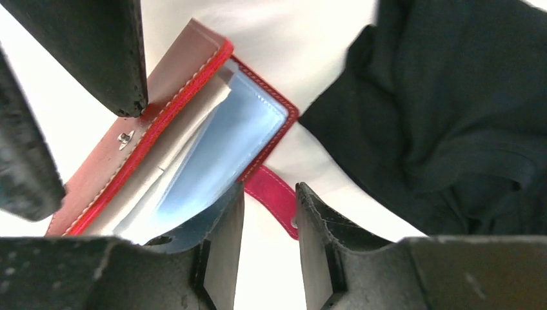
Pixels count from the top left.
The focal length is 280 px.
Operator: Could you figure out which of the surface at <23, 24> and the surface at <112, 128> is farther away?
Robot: surface at <112, 128>
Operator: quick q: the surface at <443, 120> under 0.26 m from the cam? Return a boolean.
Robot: true
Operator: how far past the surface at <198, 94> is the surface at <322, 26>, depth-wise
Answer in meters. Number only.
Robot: 0.061
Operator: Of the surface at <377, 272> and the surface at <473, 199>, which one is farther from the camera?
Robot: surface at <473, 199>
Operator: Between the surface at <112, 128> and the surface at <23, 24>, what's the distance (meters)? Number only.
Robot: 0.053
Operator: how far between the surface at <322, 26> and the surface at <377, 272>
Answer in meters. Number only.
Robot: 0.151
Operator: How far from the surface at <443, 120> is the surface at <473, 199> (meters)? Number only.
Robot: 0.074
